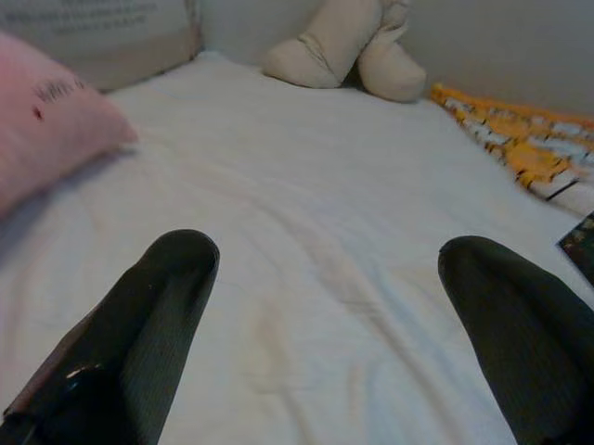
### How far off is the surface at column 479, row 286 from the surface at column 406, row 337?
The segment joining the surface at column 406, row 337 and the surface at column 479, row 286 has a length of 0.245 meters.

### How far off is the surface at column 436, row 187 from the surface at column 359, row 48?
The segment joining the surface at column 359, row 48 and the surface at column 436, row 187 has a length of 0.609 meters.

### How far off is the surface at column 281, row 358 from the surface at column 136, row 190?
The segment joining the surface at column 136, row 190 and the surface at column 281, row 358 has a length of 0.265 meters.

